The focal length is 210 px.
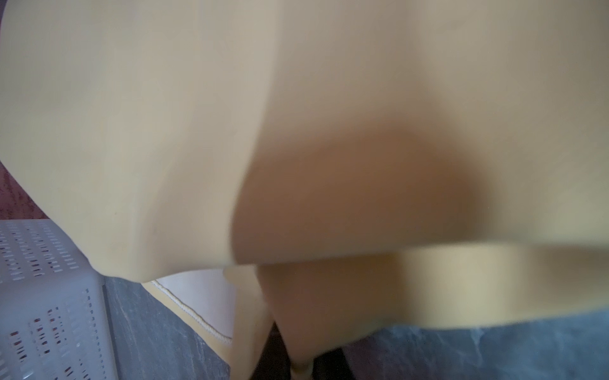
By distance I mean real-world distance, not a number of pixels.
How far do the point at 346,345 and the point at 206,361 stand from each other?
13.7cm

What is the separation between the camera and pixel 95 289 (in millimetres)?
273

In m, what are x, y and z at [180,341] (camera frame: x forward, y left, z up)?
(0.190, 0.109, -0.128)

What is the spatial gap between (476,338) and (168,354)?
0.26 m

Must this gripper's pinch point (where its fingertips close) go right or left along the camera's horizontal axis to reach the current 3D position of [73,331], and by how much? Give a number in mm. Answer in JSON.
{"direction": "left", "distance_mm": 278}

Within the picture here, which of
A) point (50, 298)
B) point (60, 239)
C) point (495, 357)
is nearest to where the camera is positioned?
point (495, 357)

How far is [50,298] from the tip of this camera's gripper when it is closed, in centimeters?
31.1

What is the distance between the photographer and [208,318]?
15.3cm

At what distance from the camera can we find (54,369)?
0.25 m

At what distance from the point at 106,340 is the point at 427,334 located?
1.387 ft

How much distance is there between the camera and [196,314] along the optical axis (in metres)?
0.16

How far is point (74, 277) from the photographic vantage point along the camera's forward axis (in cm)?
25.1

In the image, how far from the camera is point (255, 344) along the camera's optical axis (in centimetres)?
12.4

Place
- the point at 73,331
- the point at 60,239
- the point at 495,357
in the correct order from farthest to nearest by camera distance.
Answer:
the point at 60,239 → the point at 73,331 → the point at 495,357

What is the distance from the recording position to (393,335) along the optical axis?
3.27 inches

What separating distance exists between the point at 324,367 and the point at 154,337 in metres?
0.25

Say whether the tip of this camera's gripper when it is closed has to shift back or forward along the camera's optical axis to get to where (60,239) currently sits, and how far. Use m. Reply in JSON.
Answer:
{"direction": "forward", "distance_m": 0.206}

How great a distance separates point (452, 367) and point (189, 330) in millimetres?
185

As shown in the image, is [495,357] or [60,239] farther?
[60,239]

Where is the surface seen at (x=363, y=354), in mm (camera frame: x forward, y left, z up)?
(92, -26, -67)

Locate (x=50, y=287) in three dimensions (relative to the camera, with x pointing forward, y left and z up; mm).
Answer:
(232, 274, -101)

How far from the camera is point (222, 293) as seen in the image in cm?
13.8

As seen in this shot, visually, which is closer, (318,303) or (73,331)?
(318,303)

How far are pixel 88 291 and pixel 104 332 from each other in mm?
75

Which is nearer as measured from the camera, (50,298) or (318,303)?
(318,303)

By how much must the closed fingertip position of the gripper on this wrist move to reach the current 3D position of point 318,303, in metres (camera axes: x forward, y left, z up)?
(-0.016, -0.006, 0.011)

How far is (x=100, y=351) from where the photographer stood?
29.7 cm
